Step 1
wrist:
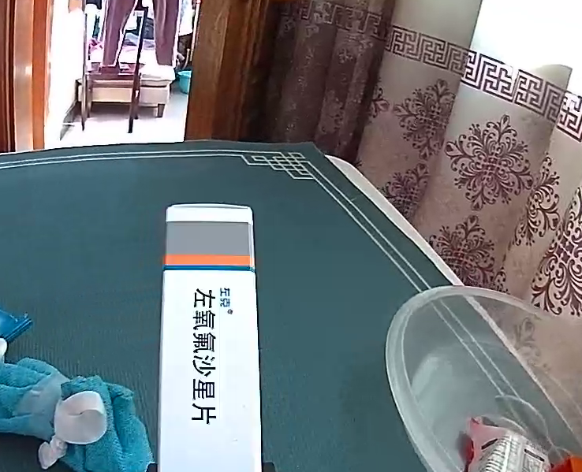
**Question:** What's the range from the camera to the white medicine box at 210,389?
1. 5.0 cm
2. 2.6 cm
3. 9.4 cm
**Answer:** 3.

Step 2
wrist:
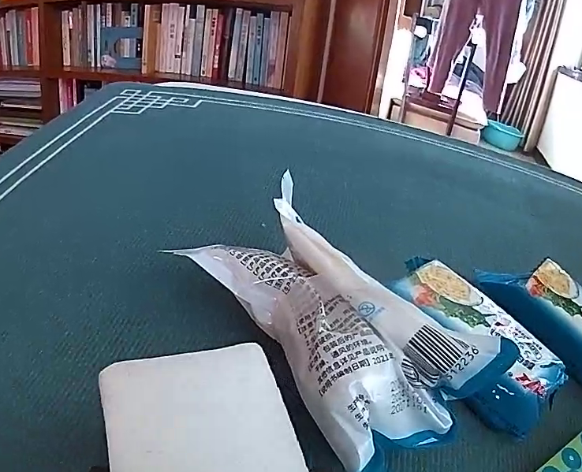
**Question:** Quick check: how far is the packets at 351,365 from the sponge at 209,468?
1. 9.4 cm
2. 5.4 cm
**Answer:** 2.

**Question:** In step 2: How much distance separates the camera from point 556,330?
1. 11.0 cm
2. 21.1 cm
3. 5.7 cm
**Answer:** 2.

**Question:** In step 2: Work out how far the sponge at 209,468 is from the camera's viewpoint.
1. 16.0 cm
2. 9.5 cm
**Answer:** 2.

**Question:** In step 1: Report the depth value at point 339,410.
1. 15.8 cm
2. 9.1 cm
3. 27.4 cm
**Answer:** 3.

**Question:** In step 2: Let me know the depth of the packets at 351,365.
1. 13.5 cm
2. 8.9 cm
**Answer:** 1.

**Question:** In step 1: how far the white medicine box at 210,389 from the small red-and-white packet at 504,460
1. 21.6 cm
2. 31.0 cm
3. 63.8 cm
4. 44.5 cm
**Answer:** 1.

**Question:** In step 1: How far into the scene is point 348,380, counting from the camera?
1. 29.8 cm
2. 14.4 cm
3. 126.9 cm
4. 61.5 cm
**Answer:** 1.

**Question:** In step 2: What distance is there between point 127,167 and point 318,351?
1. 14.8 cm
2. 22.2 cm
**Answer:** 2.

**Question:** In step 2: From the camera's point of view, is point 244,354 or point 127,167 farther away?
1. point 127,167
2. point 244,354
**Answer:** 1.

